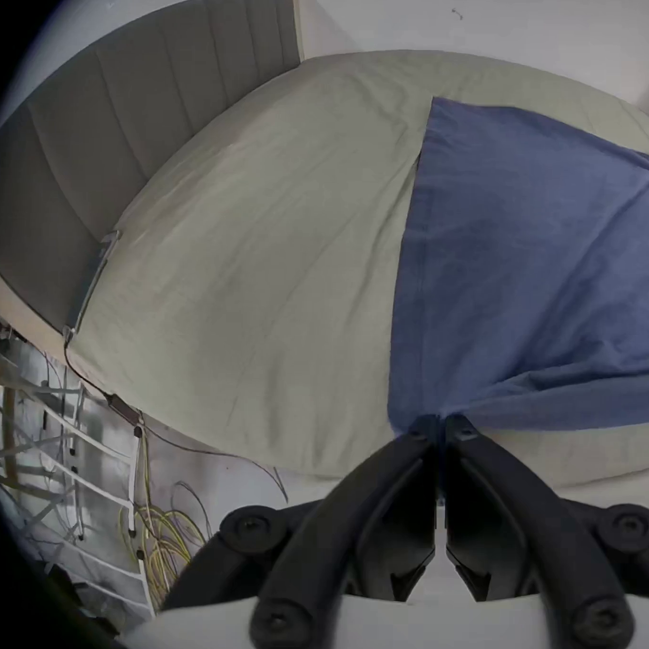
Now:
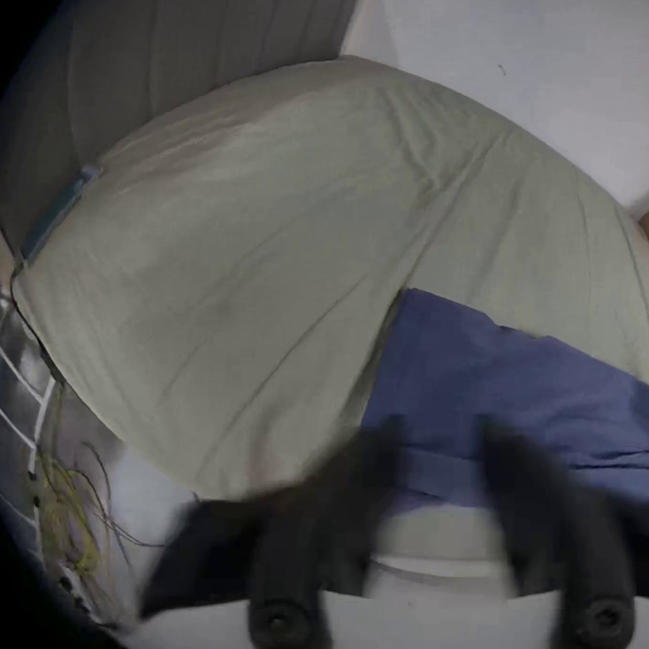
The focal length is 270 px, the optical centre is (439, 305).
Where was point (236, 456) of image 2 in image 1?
[254, 395]
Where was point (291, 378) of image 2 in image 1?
[296, 313]
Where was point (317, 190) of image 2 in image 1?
[301, 166]
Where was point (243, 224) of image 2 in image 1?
[243, 213]
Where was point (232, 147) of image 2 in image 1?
[223, 166]
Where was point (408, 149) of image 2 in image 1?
[381, 108]
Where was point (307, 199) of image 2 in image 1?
[293, 176]
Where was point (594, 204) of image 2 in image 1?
[597, 106]
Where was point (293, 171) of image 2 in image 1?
[278, 161]
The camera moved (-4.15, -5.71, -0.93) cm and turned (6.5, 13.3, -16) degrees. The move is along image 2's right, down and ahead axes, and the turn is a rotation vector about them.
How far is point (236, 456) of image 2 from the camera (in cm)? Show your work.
Same point in image 1: (254, 395)
Lens distortion: too large to triangulate
Depth ≈ 11.5 cm
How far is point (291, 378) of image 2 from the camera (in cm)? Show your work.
Same point in image 1: (296, 313)
Lens distortion: too large to triangulate
Depth ≈ 15.6 cm
